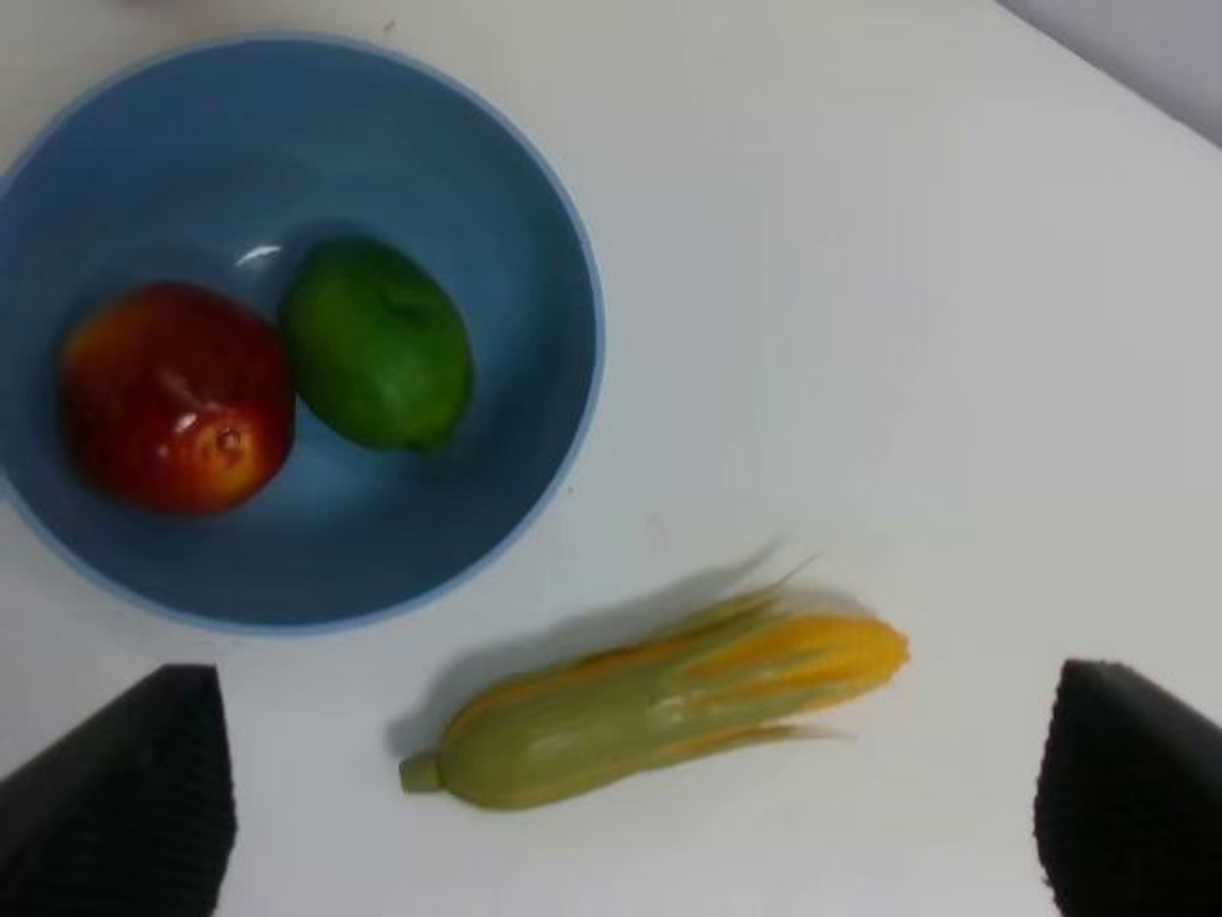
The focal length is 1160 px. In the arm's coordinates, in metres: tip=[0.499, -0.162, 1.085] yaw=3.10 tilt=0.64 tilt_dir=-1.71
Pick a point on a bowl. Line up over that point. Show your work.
Bowl: pixel (501, 172)
Where the gripper would land: (525, 749)
Gap right in the picture ≈ -0.014 m
Gap up in the picture ≈ 0.195 m
Picture right, in the arm's axes = (cos(yaw), sin(yaw)) = (cos(3.10), sin(3.10)) = (-0.999, 0.042)
Picture up, in the arm's axes = (-sin(yaw), cos(yaw)) = (-0.042, -0.999)
Move = gap right × picture right + gap up × picture up = -0.014 × (-0.999, 0.042) + 0.195 × (-0.042, -0.999) = (0.006, -0.195) m
New position = tip + move = (0.499, -0.162) + (0.006, -0.195) = (0.505, -0.357) m
Distance to move = √(0.006² + (-0.195)²) = 0.195 m
Lined up already (within 0.02 m)? 0.195 ≥ 0.02, so no
